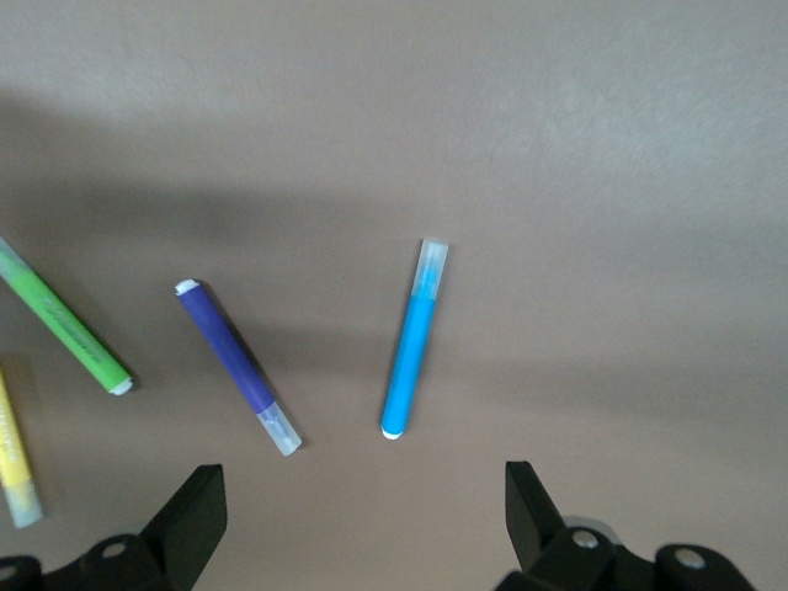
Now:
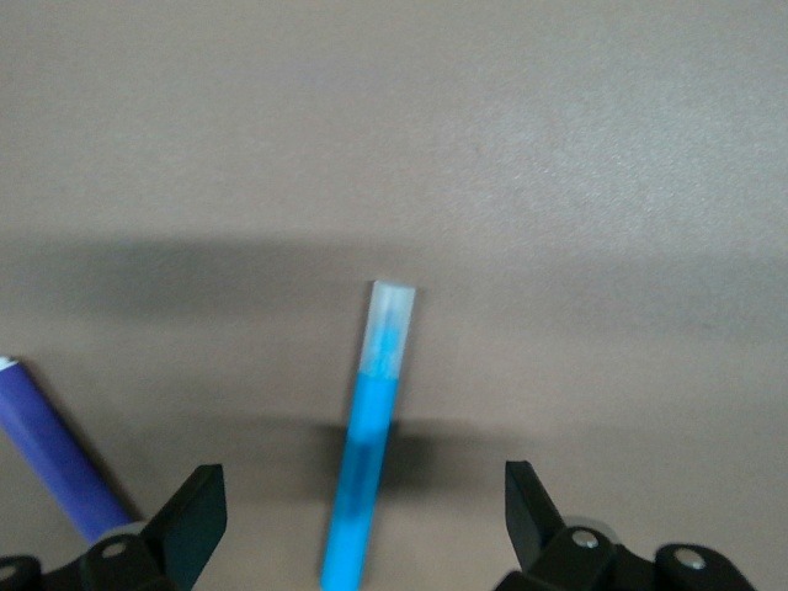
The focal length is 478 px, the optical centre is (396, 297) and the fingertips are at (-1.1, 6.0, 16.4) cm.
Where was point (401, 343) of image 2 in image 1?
[438, 278]
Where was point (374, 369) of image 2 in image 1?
[421, 294]
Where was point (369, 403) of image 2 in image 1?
[417, 315]
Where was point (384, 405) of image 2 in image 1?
[426, 318]
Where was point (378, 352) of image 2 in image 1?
[424, 283]
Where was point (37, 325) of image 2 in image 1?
[209, 260]
